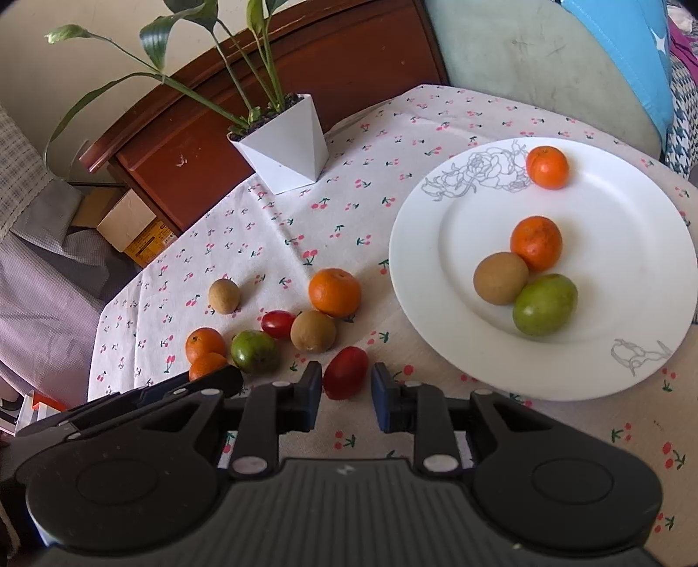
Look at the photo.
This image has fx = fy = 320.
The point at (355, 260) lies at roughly 0.234 meters from the camera.
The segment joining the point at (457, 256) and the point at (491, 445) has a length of 0.145 meters.
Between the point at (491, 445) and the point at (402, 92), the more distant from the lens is the point at (402, 92).
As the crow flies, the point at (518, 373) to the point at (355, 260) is 0.140 meters.
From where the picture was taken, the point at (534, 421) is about 0.068 meters away.
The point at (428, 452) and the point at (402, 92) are 0.461 meters apart.
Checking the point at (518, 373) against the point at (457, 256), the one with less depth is the point at (518, 373).
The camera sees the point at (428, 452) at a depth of 0.062 meters.
